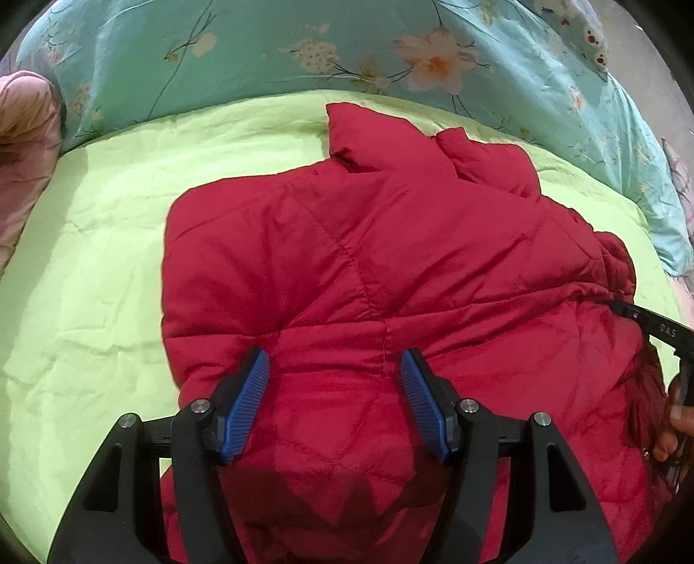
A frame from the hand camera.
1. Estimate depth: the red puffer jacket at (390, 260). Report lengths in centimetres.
Maybe 13 cm.
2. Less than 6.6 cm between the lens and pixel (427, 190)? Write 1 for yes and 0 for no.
0
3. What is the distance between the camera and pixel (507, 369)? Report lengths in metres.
Somewhere near 0.11 m.
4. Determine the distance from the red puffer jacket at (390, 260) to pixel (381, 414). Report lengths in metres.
Approximately 0.07 m.
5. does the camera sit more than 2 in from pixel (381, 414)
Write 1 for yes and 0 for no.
1
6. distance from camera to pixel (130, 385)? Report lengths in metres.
0.13 m.
